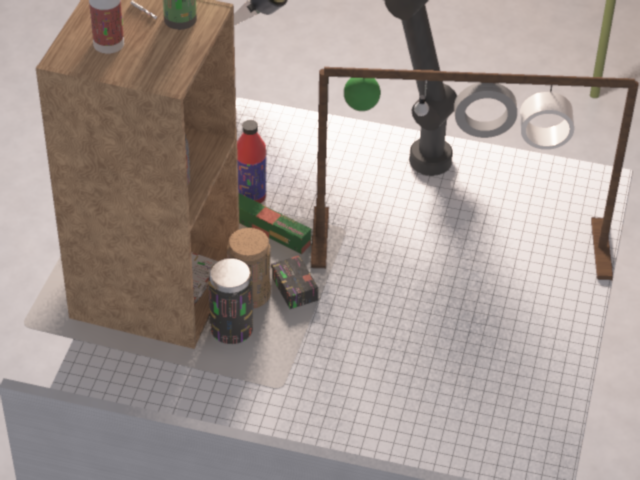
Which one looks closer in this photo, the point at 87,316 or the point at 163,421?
the point at 163,421

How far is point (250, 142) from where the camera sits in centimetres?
322.4

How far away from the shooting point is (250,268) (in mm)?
3050

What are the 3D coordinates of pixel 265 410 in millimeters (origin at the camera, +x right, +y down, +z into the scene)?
(-96, 300, 2971)

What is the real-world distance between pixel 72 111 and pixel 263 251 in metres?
0.489

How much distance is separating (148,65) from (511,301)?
878mm

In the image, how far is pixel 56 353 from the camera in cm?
418.9

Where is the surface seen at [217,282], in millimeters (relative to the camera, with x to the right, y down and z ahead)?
(-180, 75, 2972)

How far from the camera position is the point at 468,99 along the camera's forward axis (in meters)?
2.965

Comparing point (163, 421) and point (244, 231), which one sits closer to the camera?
point (163, 421)

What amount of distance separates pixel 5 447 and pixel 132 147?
1.460m

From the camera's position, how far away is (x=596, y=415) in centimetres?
408.1

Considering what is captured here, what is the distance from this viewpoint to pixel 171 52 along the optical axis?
2.718 m

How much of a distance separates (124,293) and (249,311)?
225 mm

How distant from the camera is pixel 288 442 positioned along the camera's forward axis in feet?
8.843

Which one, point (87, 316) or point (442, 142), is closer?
point (87, 316)

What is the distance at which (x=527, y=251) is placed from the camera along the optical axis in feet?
10.674

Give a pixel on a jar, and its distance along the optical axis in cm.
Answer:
[255, 259], 304.1 cm
